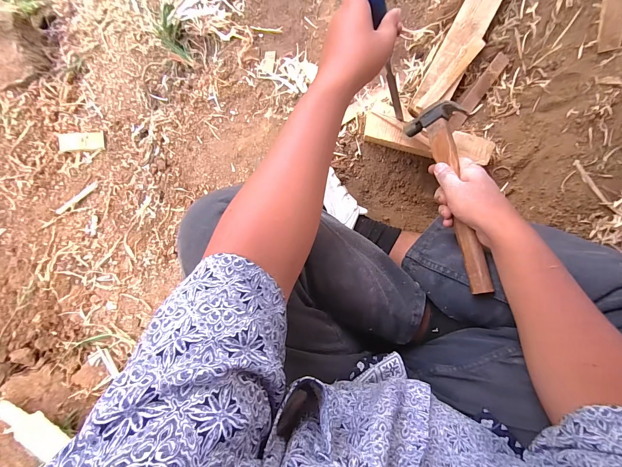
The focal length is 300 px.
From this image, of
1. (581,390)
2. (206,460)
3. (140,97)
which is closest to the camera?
(206,460)

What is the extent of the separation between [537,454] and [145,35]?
0.960 meters

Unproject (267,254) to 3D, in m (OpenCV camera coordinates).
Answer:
(-0.037, 0.018, 0.252)

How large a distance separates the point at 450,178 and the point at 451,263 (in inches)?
4.55

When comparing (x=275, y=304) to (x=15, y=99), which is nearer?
(x=275, y=304)

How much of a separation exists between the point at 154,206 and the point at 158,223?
1.51 inches

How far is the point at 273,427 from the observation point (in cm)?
20.1

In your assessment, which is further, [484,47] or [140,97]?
[140,97]

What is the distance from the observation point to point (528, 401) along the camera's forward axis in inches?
13.52

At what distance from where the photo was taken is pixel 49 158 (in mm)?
645

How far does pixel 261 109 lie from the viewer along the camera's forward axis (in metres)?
0.597

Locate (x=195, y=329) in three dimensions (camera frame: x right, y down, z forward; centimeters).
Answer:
(-7.8, 6.4, 19.8)

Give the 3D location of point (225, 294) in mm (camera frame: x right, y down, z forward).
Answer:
(-64, 46, 223)

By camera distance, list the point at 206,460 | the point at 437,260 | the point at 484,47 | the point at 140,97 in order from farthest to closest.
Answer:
the point at 140,97, the point at 484,47, the point at 437,260, the point at 206,460

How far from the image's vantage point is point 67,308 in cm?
55.1

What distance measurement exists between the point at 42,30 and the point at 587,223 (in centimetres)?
127.3

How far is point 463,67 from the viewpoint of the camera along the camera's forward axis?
0.489 m

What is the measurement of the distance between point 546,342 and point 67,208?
835 mm

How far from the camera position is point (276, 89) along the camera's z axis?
23.52 inches

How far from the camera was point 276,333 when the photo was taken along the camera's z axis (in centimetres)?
23.1

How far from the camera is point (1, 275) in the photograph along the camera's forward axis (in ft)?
1.977

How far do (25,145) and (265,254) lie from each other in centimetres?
73.2
